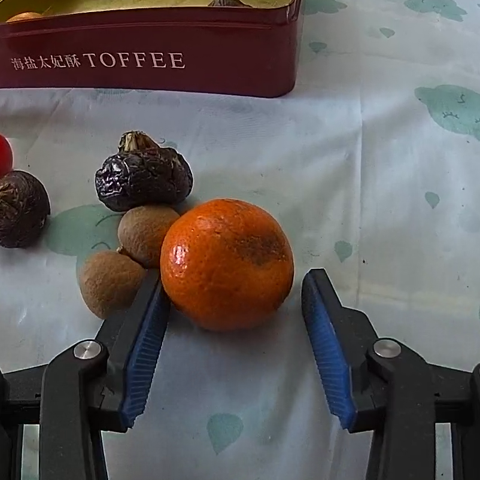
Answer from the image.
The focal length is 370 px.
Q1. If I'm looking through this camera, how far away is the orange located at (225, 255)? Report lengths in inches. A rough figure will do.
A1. 4 inches

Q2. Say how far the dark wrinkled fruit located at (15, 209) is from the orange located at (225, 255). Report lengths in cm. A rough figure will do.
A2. 10 centimetres

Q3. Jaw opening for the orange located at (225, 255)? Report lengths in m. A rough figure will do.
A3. 0.04 metres

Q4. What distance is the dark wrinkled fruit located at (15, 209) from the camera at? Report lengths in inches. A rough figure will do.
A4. 5 inches

